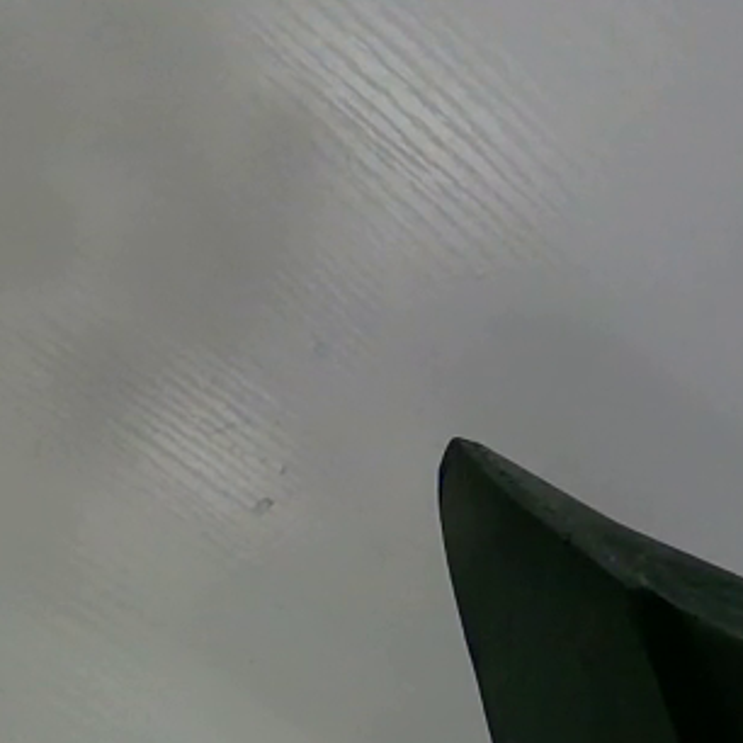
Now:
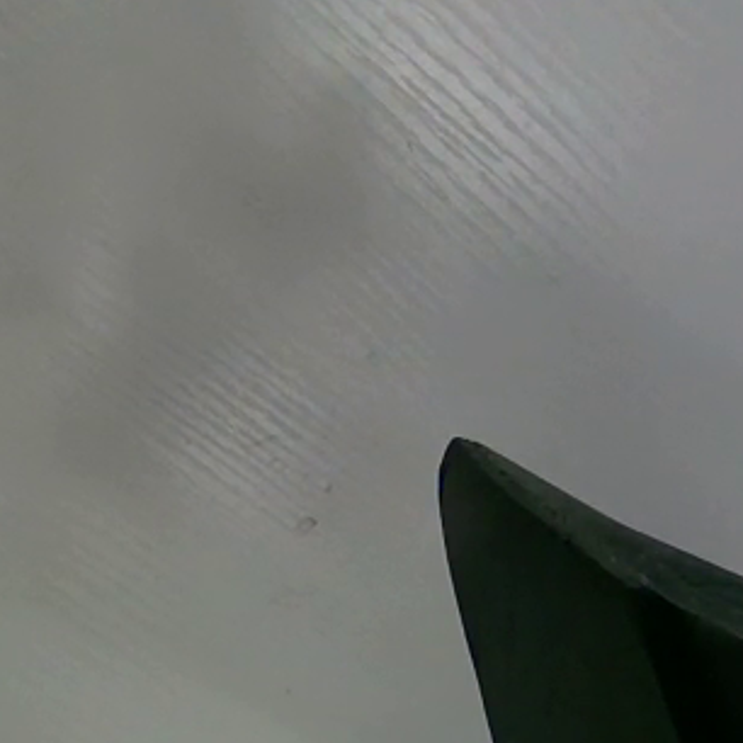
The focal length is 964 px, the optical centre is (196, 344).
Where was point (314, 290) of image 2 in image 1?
[266, 289]
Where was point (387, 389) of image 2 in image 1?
[334, 379]
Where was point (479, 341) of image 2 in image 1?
[415, 333]
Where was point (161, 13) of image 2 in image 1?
[124, 43]
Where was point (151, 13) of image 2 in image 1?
[115, 44]
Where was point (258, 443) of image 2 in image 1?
[219, 430]
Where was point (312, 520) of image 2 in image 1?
[269, 501]
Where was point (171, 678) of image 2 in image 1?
[143, 653]
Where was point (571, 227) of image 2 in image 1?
[493, 229]
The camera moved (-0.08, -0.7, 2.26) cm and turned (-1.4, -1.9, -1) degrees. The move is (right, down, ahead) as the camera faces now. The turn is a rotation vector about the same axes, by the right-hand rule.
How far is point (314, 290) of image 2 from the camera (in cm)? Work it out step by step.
In image 1: (266, 289)
Lens distortion: small
Corrected for the turn = (266, 289) rotated by (1.4, 1.9, 1) degrees = (300, 267)
Shift in y = 267 - 290 = -23 px
Pixels from centre = 267 - 344 = -77 px
Depth = (focal length * move down - pixels from centre * move ahead) / shift = (964 * (-0.7) - (-77) * 2.26) / (-23) = (-674.8 - (-174.02)) / (-23) = -500.78 / (-23) = 21.8 cm
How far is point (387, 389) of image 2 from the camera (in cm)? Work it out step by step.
In image 1: (334, 379)
Lens distortion: small
Corrected for the turn = (334, 379) rotated by (1.4, 1.9, 1) degrees = (366, 358)
Shift in y = 358 - 389 = -31 px
Pixels from centre = 358 - 344 = 14 px
Depth = (focal length * move down - pixels from centre * move ahead) / shift = (964 * (-0.7) - 14 * 2.26) / (-31) = (-674.8 - 31.64) / (-31) = -706.44 / (-31) = 22.8 cm
